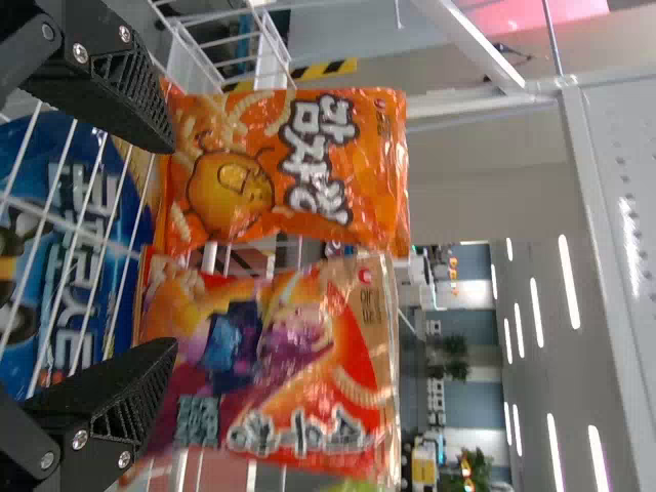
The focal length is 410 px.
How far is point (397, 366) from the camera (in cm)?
30.0
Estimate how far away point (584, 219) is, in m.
0.313
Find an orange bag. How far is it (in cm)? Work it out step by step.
Location: (246, 164)
Opposite edges: (160, 171), (406, 172)
Size in pixels = √((406 - 160)² + (172 - 171)²) = 246 px
Physical size ≈ 21.5 cm
Depth = focal length · physical size / size in pixels = 410 · 21.5 / 246 = 35.8 cm
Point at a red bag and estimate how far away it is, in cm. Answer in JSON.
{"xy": [277, 359], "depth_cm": 27.1}
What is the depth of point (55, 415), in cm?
10.3
